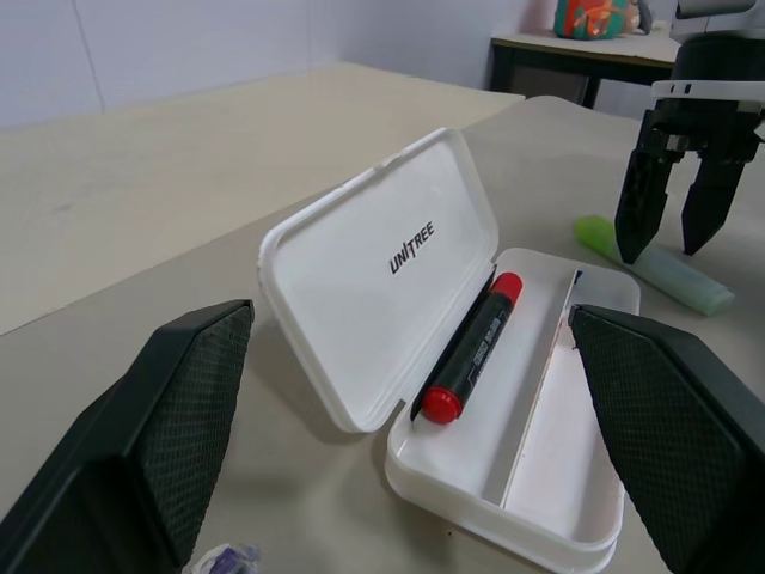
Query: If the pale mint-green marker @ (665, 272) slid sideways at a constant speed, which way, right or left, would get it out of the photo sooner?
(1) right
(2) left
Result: (1)
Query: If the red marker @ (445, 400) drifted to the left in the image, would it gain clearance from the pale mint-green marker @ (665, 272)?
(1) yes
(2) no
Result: (1)
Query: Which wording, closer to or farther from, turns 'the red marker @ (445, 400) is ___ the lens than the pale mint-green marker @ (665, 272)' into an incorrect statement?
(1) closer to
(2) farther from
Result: (2)
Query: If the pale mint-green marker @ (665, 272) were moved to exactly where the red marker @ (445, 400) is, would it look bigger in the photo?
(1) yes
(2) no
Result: (1)
